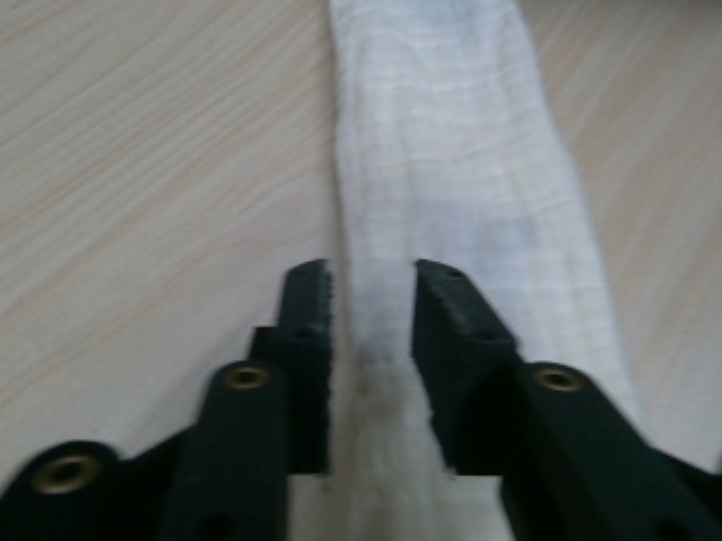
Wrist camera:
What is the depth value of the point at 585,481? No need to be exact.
Estimated at 5 centimeters.
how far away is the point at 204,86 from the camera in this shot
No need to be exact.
19 centimeters.
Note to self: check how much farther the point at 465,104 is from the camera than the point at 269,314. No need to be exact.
5 centimeters behind.
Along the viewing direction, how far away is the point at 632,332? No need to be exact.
15 centimeters from the camera.
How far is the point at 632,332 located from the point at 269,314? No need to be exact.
~11 centimeters
